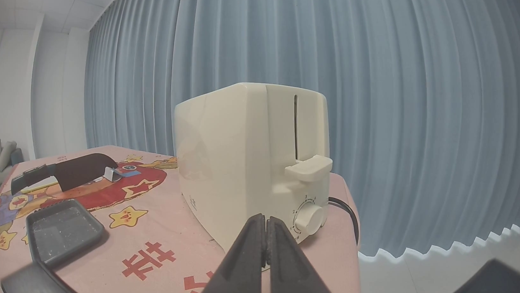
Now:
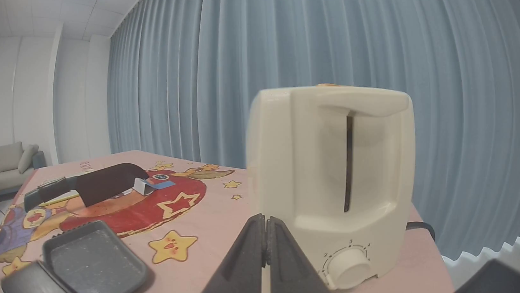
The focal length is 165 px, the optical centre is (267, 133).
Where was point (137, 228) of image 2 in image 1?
[103, 205]
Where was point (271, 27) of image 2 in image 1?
[243, 27]
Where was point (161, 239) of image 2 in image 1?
[119, 212]
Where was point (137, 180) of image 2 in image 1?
[107, 169]
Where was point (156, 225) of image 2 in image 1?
[118, 202]
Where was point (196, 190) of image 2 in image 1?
[157, 177]
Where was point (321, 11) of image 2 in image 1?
[292, 13]
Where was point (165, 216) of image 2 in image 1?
[127, 196]
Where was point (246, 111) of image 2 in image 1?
hidden
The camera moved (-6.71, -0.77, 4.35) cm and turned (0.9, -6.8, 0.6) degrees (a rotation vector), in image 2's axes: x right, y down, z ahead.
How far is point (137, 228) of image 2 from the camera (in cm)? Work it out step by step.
In image 1: (103, 205)
Lens distortion: too large to triangulate
Depth ≈ 17.6 cm
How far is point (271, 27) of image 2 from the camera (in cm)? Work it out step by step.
In image 1: (243, 27)
Lens distortion: too large to triangulate
Depth ≈ 83.1 cm
